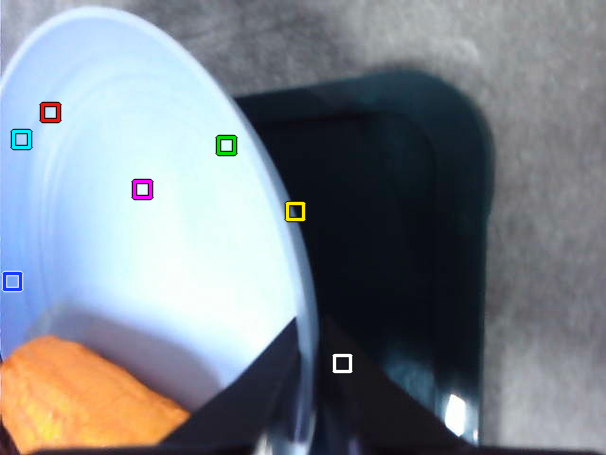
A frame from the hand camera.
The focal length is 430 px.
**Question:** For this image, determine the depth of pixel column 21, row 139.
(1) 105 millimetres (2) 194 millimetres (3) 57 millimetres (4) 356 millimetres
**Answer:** 2

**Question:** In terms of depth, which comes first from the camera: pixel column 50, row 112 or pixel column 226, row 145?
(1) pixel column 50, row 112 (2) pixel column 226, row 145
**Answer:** 2

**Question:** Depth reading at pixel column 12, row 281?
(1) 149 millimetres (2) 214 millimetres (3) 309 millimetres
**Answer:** 2

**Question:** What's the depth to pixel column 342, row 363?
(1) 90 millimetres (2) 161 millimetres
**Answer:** 1

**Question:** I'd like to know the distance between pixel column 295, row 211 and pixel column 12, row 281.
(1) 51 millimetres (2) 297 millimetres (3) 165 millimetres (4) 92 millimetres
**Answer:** 3

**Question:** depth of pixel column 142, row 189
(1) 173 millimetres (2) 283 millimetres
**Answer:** 1

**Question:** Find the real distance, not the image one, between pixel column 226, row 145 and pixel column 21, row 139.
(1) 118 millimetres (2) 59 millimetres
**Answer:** 1

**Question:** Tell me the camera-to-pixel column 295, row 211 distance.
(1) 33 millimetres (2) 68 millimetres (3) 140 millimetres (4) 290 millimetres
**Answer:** 3

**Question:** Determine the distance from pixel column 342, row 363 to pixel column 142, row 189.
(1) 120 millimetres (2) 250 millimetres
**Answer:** 1

